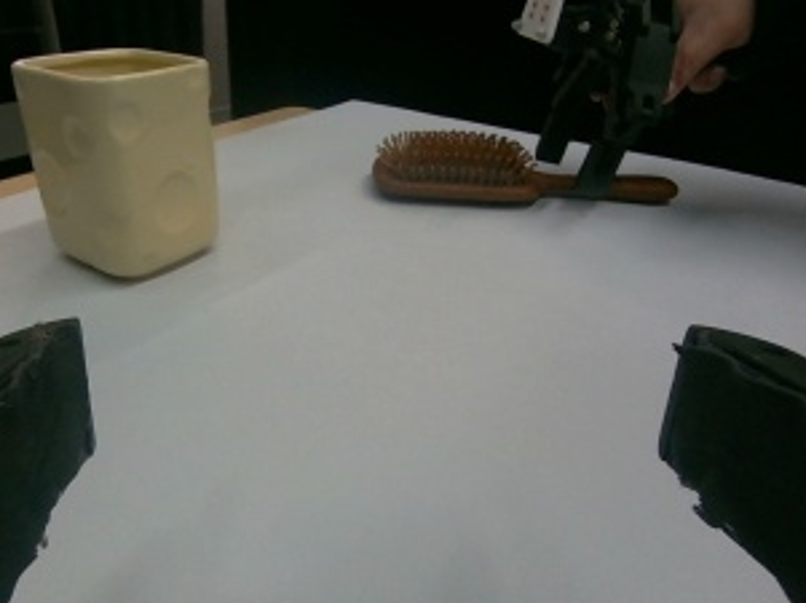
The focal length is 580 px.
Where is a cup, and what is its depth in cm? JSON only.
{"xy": [113, 103], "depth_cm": 27.6}
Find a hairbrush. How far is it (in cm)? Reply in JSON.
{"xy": [437, 164], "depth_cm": 44.5}
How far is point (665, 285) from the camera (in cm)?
35.0
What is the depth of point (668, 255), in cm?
38.3
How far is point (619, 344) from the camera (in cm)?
29.5
